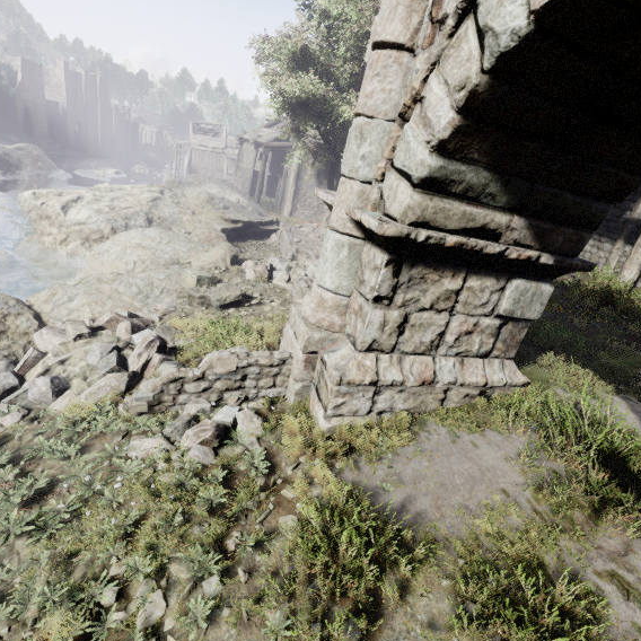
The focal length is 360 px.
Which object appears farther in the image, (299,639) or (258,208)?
(258,208)

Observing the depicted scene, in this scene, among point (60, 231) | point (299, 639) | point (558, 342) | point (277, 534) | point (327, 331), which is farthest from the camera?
point (60, 231)

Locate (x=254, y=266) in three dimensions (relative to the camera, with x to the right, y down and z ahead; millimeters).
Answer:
(-1865, -1520, 10315)

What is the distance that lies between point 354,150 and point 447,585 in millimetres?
4222

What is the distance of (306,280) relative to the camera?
8585 mm

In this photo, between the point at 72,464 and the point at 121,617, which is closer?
the point at 121,617

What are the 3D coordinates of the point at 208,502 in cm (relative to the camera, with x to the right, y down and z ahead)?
(-109, 177, 351)

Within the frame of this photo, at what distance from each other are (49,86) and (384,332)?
79682 millimetres

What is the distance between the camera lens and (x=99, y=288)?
27.8 ft

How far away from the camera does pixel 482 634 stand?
8.05 ft

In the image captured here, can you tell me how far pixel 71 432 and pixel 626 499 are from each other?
6080 millimetres

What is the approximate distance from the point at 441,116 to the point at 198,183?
2869cm

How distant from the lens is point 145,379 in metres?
5.78

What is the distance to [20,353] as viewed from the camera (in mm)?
6791

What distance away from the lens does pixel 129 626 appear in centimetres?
275

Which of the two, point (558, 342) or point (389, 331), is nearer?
point (389, 331)

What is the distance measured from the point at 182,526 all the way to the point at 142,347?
343 cm

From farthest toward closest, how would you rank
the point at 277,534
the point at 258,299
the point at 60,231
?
the point at 60,231 → the point at 258,299 → the point at 277,534

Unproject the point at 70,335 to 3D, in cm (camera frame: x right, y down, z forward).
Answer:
(-447, 28, 656)

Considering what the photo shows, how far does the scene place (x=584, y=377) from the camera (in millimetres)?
5262

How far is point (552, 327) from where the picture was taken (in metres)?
7.50

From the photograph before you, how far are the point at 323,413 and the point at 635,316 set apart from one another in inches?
351

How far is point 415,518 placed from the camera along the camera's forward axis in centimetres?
343
